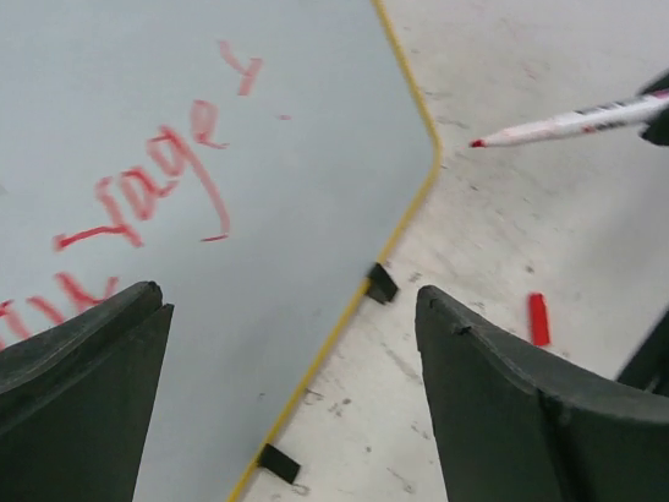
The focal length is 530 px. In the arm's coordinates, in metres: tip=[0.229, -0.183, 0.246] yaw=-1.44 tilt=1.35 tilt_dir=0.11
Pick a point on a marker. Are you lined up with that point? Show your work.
Marker: at (630, 112)
Going straight down, the gripper lands at: (266, 404)
Gap right in the image ≈ 0.134 m
Gap up in the image ≈ 0.084 m
Image right, in the arm's axes = (cos(yaw), sin(yaw)) = (cos(-1.44), sin(-1.44)) = (0.130, -0.991)
Image up, in the arm's axes = (-sin(yaw), cos(yaw)) = (0.991, 0.130)
Move = gap right * image right + gap up * image up = 0.134 * (0.130, -0.991) + 0.084 * (0.991, 0.130) = (0.101, -0.122) m
New position = tip + move = (0.229, -0.183) + (0.101, -0.122) = (0.330, -0.305) m
Length of the move = sqrt(0.101^2 + (-0.122)^2) = 0.158 m
Lined up (within 0.02 m)? 0.158 >= 0.02, so no
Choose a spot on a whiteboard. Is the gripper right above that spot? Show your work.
Whiteboard: at (147, 120)
Going straight down, the gripper lands at: (266, 404)
Gap right in the image ≈ -0.064 m
Gap up in the image ≈ 0.106 m
Image right, in the arm's axes = (cos(yaw), sin(yaw)) = (cos(-1.44), sin(-1.44)) = (0.130, -0.991)
Image up, in the arm's axes = (-sin(yaw), cos(yaw)) = (0.991, 0.130)
Move = gap right * image right + gap up * image up = -0.064 * (0.130, -0.991) + 0.106 * (0.991, 0.130) = (0.097, 0.077) m
New position = tip + move = (0.229, -0.183) + (0.097, 0.077) = (0.326, -0.106) m
Length of the move = sqrt(0.097^2 + 0.077^2) = 0.124 m
Lined up (within 0.02 m)? 0.124 >= 0.02, so no
